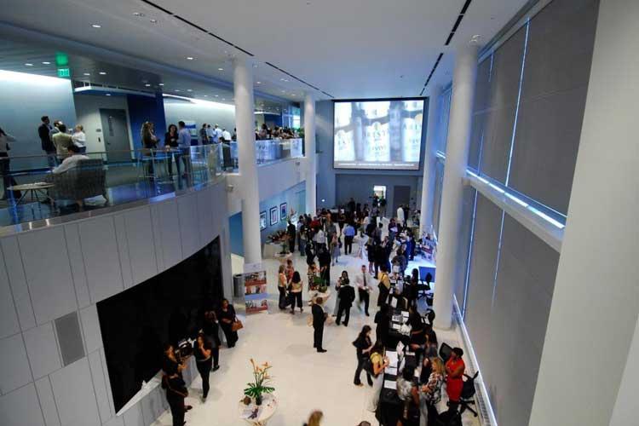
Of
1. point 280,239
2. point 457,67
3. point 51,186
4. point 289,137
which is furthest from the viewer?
point 289,137

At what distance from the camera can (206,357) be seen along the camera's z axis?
6562 millimetres

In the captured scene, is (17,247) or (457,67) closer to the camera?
(17,247)

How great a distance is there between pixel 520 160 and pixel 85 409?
7.77 metres

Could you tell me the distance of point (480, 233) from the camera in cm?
755

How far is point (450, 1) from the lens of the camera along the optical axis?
17.1 ft

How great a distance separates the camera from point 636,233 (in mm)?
1751

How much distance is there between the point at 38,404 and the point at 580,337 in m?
6.33

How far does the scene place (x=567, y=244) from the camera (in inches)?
99.5

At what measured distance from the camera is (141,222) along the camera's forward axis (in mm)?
5941

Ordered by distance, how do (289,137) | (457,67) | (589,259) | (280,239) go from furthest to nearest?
1. (289,137)
2. (280,239)
3. (457,67)
4. (589,259)

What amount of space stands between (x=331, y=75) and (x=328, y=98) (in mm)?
8322

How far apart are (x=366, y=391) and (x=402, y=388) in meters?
1.62

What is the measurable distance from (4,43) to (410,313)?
1090cm

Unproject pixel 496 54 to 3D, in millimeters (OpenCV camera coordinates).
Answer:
(3782, -3399, 7160)

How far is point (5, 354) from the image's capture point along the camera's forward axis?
423 cm

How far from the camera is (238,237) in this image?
14.9 meters

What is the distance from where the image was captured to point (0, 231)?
4285 millimetres

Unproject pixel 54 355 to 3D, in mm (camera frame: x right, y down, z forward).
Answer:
(-3767, 2032, 4766)

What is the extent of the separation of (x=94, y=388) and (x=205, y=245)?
3.68m

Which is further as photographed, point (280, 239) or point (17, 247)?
point (280, 239)

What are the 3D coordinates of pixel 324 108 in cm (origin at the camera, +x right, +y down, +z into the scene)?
(31, -683, 2189)

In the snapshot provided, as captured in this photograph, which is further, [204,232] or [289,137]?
[289,137]
